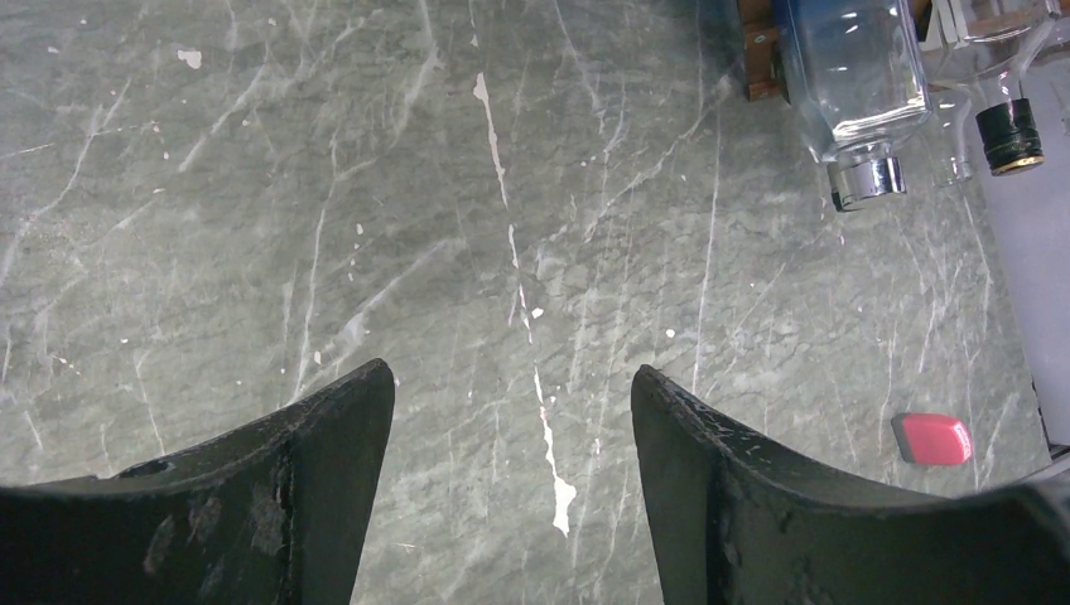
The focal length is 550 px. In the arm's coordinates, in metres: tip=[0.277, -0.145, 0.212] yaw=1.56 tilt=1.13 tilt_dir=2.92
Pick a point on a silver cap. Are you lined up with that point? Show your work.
Silver cap: pixel (863, 182)
Where the gripper would land if lowered straight down: (389, 393)
Offset right in the picture ≈ 0.236 m
Offset up in the picture ≈ 0.123 m
Picture right, in the arm's axes = (cos(yaw), sin(yaw)) = (cos(1.56), sin(1.56)) = (0.011, 1.000)
Picture up, in the arm's axes = (-sin(yaw), cos(yaw)) = (-1.000, 0.011)
Move = offset right × picture right + offset up × picture up = 0.236 × (0.011, 1.000) + 0.123 × (-1.000, 0.011) = (-0.120, 0.237) m
Goal = tip + move = (0.277, -0.145) + (-0.120, 0.237) = (0.157, 0.092) m
Distance to move = √((-0.120)² + 0.237²) = 0.266 m
Lined up (within 0.02 m)? 0.266 ≥ 0.02, so no
